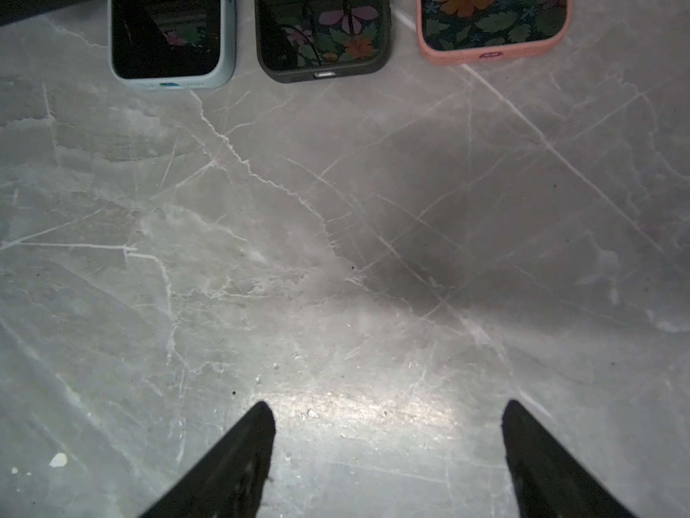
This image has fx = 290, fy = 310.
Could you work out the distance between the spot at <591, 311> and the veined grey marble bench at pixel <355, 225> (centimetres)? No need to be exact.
I get 13 cm.

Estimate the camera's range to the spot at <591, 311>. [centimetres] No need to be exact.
The depth is 13 cm.

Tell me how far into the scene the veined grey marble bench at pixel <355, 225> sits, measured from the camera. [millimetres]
Its depth is about 165 mm.

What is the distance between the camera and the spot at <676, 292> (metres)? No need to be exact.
That's 0.12 m.

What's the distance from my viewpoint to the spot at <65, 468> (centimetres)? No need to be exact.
22 cm, roughly.

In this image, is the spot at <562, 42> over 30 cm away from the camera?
No

